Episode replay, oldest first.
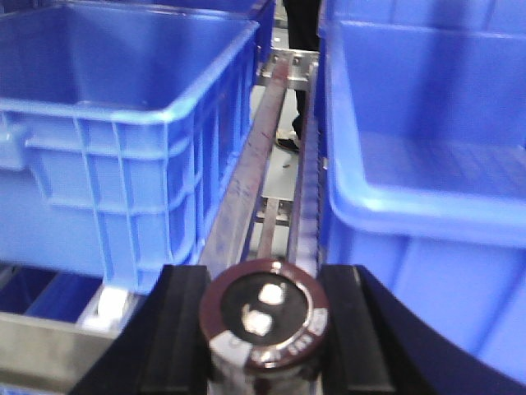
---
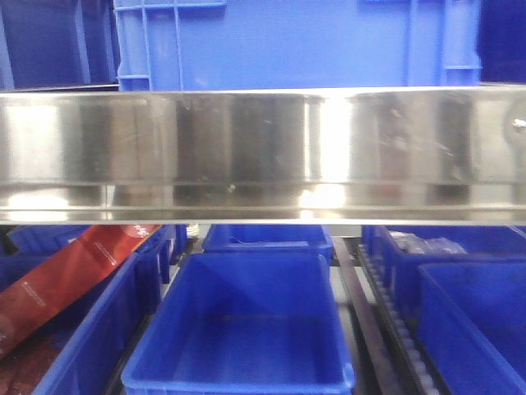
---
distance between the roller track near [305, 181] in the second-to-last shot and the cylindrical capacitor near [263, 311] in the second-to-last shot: 18.6 in
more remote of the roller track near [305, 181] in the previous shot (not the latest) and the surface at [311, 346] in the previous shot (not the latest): the roller track near [305, 181] in the previous shot (not the latest)
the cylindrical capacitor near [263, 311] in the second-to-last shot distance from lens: 3.4 in
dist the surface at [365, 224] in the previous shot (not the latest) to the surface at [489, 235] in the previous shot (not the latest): 2.4 in
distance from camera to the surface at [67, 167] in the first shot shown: 11.6 in
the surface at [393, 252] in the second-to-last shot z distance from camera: 8.9 in
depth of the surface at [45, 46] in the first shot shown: 23.1 in
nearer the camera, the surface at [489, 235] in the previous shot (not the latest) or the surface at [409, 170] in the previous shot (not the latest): the surface at [489, 235] in the previous shot (not the latest)
